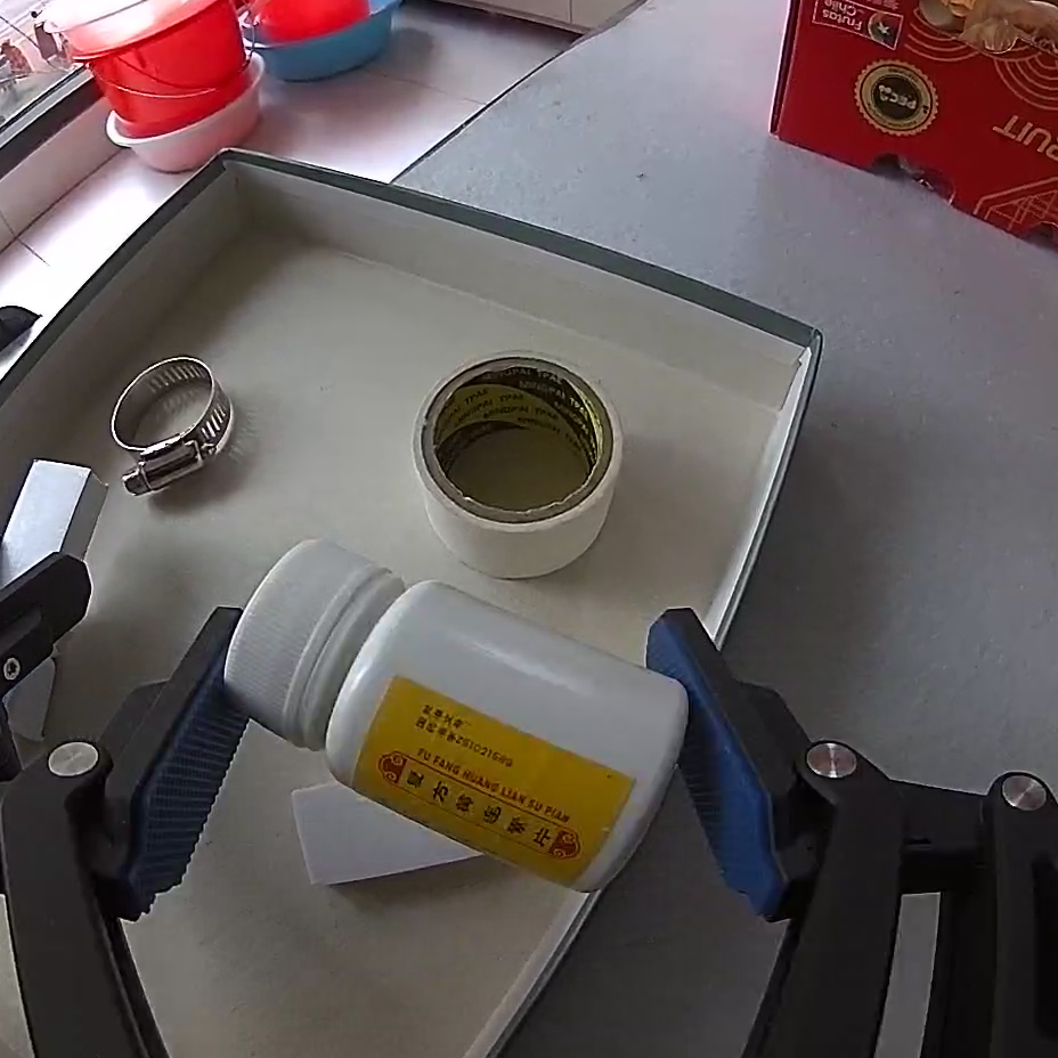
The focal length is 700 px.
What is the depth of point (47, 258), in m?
1.119
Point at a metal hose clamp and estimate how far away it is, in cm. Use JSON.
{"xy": [164, 462], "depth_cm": 18.3}
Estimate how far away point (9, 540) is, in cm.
15.5
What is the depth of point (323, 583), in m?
0.096
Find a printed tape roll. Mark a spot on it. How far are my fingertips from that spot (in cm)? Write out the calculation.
Where the fingertips would meet: at (461, 630), depth ≈ 12.9 cm
Printed tape roll: at (519, 446), depth ≈ 18.4 cm
Forward = object depth − fingertip depth = 18.4 − 12.9 = 5.5 cm
Right of the fingertips ≈ 1.6 cm
Down from the fingertips ≈ -3.4 cm
Distance = √(forward² + right² + down²) = √(5.5² + 1.6² + (-3.4)²) = 6.7 cm
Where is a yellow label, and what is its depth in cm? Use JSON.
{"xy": [513, 796], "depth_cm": 7.8}
